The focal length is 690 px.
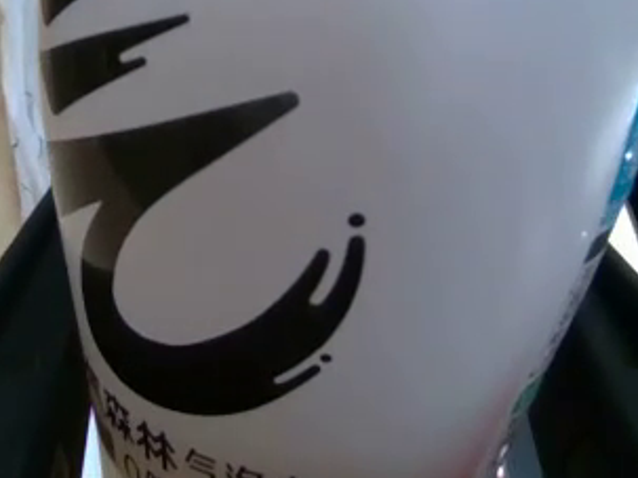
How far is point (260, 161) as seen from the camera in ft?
0.200

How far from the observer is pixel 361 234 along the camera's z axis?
63 millimetres

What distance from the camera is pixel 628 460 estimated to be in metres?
0.078

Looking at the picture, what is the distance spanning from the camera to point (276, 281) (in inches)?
2.57

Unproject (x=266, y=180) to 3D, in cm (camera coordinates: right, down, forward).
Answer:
(-0.5, -0.5, 6.2)

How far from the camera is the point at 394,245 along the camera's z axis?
64 mm

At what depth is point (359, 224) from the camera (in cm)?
6.3

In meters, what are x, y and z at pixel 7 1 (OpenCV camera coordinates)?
(-0.180, -0.137, 0.376)

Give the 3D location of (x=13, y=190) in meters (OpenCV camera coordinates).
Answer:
(-0.192, -0.030, 0.417)

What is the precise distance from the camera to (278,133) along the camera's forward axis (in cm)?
6.0

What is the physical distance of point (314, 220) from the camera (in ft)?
0.206

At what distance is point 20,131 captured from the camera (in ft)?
1.313
